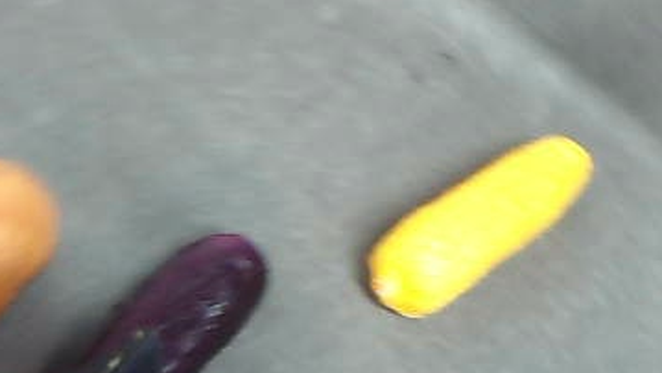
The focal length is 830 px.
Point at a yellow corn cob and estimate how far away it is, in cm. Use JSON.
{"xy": [441, 250], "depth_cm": 35.9}
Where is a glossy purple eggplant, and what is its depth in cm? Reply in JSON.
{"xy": [203, 292], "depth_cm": 32.9}
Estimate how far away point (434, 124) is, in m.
0.440
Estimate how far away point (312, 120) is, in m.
0.425
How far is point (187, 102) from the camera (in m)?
0.415
